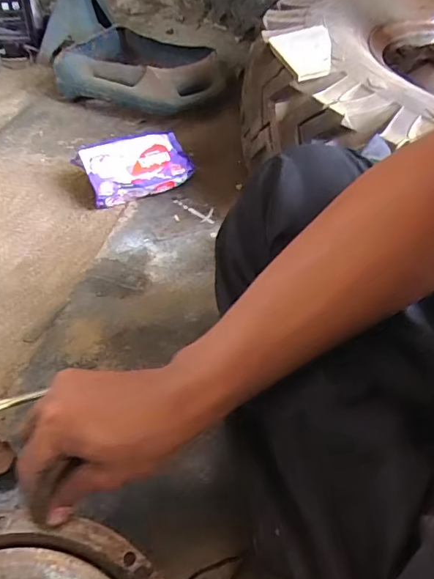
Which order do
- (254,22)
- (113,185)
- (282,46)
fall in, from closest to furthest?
(282,46) → (113,185) → (254,22)

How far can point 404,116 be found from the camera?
512mm

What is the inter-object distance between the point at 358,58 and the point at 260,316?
44.1 centimetres

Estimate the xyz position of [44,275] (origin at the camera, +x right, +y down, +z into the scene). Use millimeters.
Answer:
(-219, -18, 595)

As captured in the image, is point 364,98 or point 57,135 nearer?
point 364,98

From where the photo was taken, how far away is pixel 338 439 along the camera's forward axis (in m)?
0.310

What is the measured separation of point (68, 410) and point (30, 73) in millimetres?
907

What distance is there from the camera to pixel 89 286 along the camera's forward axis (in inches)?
23.06

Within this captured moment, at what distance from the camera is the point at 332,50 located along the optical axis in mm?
585

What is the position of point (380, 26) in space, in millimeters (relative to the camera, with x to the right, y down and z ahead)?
(270, -432, 780)

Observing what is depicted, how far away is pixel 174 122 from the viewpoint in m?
0.876

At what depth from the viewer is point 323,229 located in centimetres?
31.3

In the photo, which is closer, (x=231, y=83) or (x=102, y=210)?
(x=102, y=210)

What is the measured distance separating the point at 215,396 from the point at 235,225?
0.508ft

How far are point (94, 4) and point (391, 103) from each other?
0.753m

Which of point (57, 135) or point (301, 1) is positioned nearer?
point (301, 1)

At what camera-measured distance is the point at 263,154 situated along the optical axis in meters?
0.651

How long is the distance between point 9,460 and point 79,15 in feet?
3.005

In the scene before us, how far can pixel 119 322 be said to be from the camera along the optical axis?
54.9 centimetres

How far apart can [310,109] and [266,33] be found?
0.177 meters

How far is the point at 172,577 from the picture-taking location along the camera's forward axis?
390 millimetres

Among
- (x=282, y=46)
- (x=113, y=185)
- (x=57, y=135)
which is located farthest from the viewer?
(x=57, y=135)

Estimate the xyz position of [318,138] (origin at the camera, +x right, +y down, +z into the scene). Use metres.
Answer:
(0.116, -0.172, 0.541)
